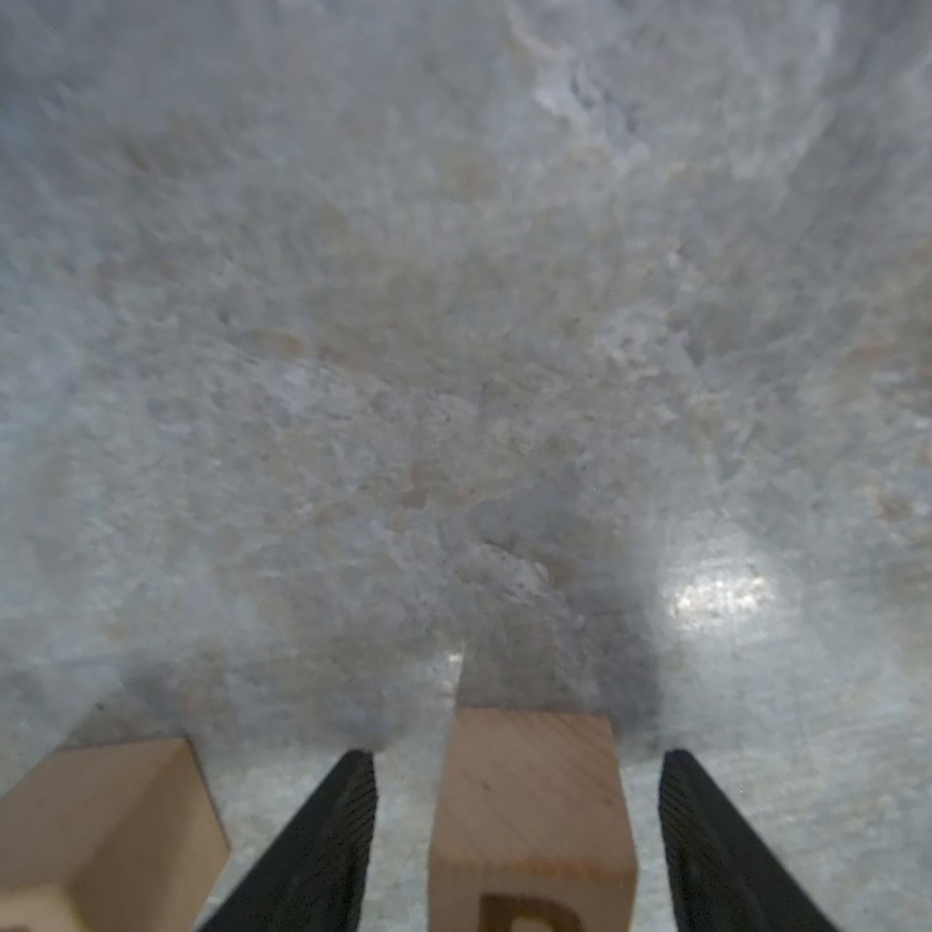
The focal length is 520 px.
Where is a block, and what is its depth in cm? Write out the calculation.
Pixel: (533, 843)
Opposite edges: (435, 820), (627, 820)
Apparent size = 627 - 435 = 192 px
Actual size ≈ 2.9 cm
Depth = focal length * actual size / apparent size = 520 * 2.9 / 192 = 7.9 cm
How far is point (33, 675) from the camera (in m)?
0.100
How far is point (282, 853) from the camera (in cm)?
6.9
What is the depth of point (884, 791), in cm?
10.5
